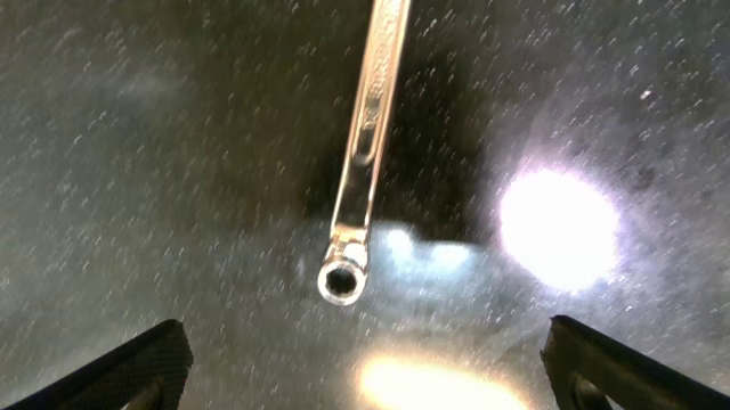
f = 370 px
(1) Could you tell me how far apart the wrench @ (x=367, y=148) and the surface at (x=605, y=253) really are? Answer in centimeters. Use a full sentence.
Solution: The straight-line distance between the wrench @ (x=367, y=148) and the surface at (x=605, y=253) is 9.6 cm.
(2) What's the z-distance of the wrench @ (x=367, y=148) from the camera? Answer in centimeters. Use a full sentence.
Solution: The distance from the camera to the wrench @ (x=367, y=148) is 12.3 cm.
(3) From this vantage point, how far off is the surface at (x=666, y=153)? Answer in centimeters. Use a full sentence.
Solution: In this image, the depth of the surface at (x=666, y=153) is roughly 12.2 cm.
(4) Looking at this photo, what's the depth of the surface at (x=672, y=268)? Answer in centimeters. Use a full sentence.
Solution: The surface at (x=672, y=268) has a depth from the camera of 13.2 cm.
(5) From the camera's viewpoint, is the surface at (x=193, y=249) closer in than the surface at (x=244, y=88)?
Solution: No
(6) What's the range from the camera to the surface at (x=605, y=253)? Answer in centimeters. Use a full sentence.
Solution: The camera depth at the surface at (x=605, y=253) is 13.5 cm.
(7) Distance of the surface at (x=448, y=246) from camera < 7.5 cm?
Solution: No
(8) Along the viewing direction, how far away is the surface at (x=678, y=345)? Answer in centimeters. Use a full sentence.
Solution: The camera is separated from the surface at (x=678, y=345) by 14.1 cm.
